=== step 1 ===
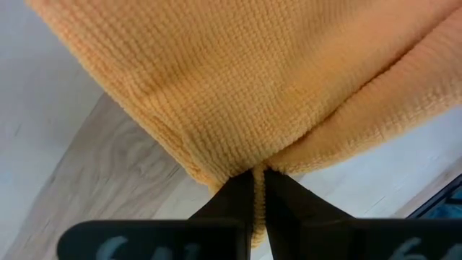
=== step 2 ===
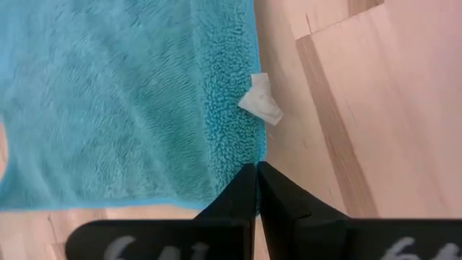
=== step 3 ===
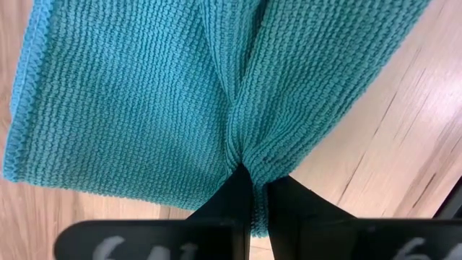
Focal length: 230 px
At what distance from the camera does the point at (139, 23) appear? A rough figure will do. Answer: 82 mm from the camera.
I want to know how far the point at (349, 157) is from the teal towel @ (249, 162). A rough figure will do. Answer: Somewhere around 45 mm.
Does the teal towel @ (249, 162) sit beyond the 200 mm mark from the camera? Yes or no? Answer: No
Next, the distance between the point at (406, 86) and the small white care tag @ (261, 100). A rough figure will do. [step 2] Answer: approx 72 mm
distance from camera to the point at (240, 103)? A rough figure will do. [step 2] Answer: 121 mm from the camera.
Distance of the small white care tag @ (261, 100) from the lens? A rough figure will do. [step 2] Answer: That's 120 mm.
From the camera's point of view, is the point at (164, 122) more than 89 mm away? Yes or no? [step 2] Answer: Yes
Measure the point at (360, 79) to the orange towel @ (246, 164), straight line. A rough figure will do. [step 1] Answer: I get 58 mm.
